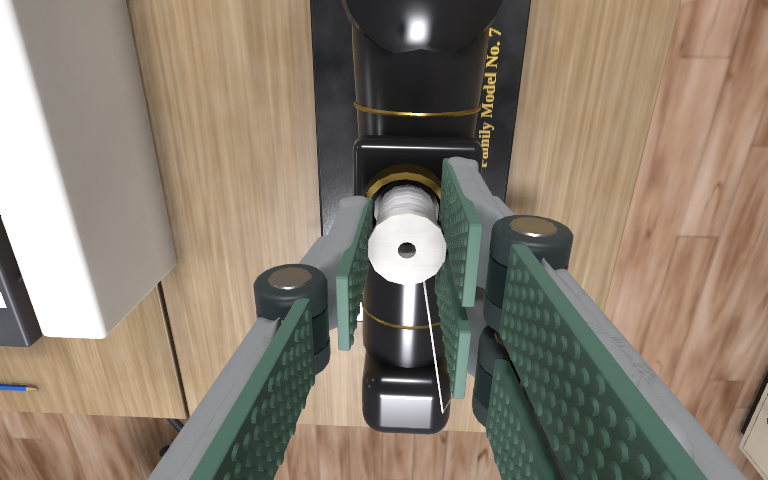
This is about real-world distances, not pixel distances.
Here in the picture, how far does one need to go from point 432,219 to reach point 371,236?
0.026 metres

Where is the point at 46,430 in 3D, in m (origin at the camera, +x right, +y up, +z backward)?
(-1.378, -0.778, -1.903)

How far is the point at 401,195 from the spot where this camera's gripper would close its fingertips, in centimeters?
3.0

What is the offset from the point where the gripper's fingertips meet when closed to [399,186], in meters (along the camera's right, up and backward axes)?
(-0.001, 0.028, -0.032)

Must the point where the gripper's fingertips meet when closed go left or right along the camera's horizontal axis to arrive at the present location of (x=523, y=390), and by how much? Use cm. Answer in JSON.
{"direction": "right", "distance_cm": 2.7}

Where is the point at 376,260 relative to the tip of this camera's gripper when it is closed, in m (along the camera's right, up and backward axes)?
(-0.011, -0.004, -0.002)

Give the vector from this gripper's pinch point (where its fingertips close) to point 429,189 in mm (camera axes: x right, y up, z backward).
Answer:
(12, 27, -34)

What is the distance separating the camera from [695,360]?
1615 millimetres

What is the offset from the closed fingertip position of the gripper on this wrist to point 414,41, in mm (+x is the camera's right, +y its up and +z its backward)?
(5, 90, -26)

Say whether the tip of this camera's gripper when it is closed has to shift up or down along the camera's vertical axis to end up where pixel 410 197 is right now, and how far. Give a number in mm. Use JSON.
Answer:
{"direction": "up", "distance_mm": 22}

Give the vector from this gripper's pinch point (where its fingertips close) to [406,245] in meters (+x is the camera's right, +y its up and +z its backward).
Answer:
(0.001, 0.002, -0.012)

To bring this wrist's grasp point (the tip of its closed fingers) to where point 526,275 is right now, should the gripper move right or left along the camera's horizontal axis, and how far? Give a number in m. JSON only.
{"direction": "right", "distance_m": 0.022}

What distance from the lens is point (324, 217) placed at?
0.447 metres

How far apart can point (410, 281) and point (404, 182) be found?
0.163 feet

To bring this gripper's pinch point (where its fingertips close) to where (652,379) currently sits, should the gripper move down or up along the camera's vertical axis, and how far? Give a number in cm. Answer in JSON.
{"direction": "down", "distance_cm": 1.9}

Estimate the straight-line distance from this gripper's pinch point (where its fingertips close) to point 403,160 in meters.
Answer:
0.054

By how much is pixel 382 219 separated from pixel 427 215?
19 mm

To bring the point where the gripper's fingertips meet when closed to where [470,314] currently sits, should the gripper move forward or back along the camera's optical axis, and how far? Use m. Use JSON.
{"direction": "back", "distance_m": 0.026}

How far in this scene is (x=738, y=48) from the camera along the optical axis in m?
1.205

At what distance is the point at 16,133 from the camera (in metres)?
0.343
